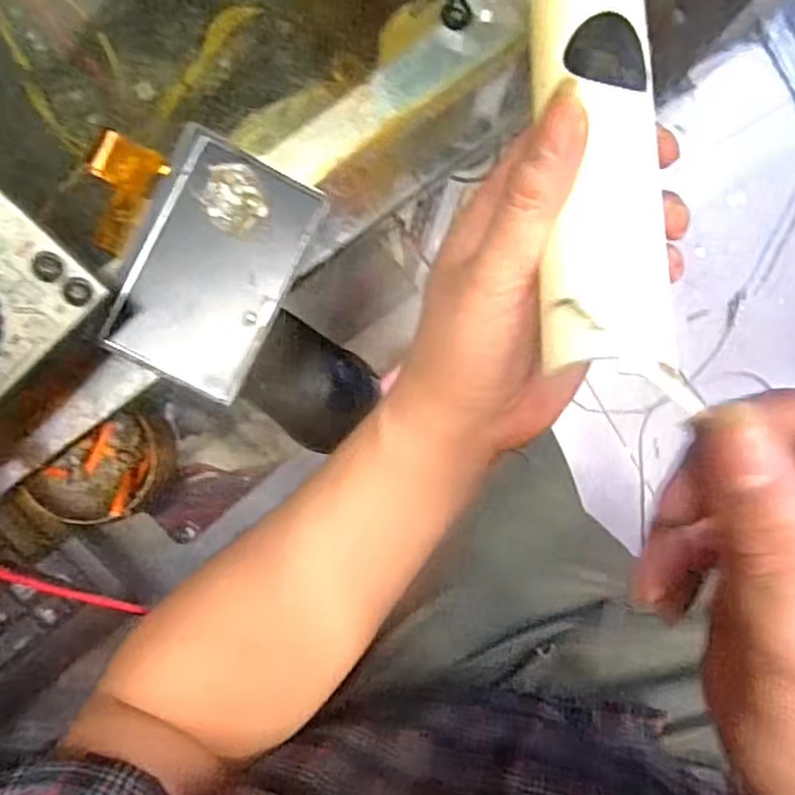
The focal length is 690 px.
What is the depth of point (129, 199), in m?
0.29
